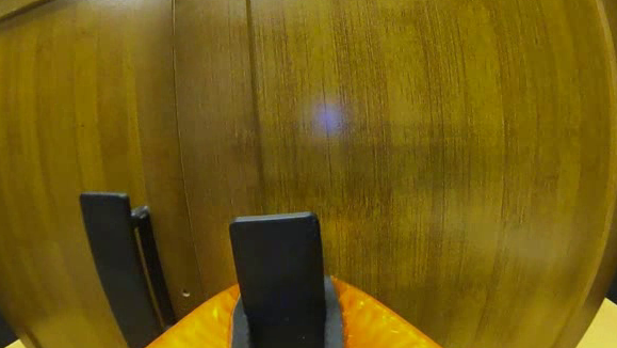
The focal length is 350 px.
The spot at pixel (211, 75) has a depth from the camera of 142 millimeters.
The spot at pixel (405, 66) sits 148 millimeters from the camera.
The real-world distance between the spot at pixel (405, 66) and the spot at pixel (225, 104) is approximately 86 millimeters.
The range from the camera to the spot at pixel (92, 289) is 207 millimeters.
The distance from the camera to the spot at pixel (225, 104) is 145 millimeters.
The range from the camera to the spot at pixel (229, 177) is 153 millimeters.
